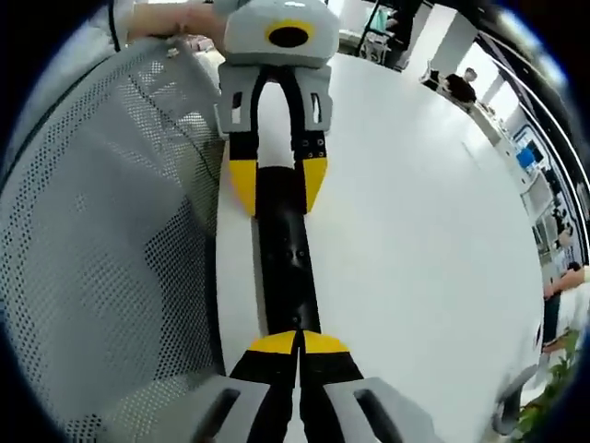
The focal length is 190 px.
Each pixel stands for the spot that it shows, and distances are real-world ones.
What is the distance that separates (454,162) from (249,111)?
396 millimetres

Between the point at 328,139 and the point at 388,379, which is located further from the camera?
the point at 328,139

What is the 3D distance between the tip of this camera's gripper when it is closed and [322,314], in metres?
0.02

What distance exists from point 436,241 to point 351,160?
143mm

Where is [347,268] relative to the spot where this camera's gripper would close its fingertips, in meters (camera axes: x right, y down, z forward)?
(0.033, -0.029, 0.034)

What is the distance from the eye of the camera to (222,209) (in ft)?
0.53

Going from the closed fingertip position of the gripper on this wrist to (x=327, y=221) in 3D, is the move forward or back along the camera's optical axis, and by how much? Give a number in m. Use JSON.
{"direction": "forward", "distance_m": 0.047}

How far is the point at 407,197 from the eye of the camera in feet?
0.68

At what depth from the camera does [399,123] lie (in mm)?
278

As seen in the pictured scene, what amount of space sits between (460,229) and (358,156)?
0.609ft

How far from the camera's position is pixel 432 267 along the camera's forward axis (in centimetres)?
17.6

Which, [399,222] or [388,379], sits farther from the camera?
[399,222]

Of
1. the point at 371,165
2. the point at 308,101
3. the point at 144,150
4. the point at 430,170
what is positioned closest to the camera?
the point at 308,101

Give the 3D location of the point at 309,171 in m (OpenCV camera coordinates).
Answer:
(0.011, -0.052, 0.149)

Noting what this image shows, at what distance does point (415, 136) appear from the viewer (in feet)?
0.89

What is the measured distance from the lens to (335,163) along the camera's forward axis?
0.20 metres

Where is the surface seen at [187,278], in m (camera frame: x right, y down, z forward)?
(-0.092, 0.035, 0.146)

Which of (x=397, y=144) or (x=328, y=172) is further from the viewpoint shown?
(x=397, y=144)

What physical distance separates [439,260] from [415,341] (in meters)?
0.10

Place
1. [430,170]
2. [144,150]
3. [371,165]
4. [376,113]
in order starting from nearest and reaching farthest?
[144,150] → [371,165] → [430,170] → [376,113]

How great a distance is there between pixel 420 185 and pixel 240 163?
0.23 m

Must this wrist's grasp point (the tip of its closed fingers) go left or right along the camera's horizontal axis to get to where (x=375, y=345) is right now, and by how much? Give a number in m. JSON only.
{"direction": "right", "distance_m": 0.058}

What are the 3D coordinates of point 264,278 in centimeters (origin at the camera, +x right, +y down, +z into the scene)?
(-2.3, 3.1, 14.1)

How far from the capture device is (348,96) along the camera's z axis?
0.925 feet

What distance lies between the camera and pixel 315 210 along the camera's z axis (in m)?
0.18

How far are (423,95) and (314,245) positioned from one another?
0.71 m

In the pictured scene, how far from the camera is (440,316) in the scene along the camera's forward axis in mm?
157
